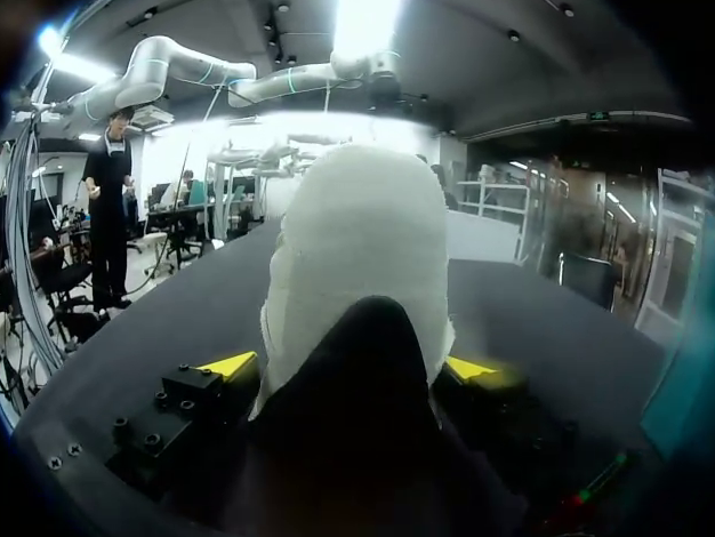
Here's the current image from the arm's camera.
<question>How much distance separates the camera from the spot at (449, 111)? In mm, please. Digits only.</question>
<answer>4063</answer>
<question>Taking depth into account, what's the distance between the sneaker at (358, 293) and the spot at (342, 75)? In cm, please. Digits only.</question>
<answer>79.0</answer>
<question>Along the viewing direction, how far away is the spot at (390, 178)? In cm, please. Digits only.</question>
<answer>7.2</answer>
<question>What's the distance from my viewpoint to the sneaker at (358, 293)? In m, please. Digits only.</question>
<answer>0.073</answer>
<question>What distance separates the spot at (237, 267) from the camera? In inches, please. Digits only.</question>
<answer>12.4</answer>
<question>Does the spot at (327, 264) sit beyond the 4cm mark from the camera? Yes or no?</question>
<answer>Yes</answer>
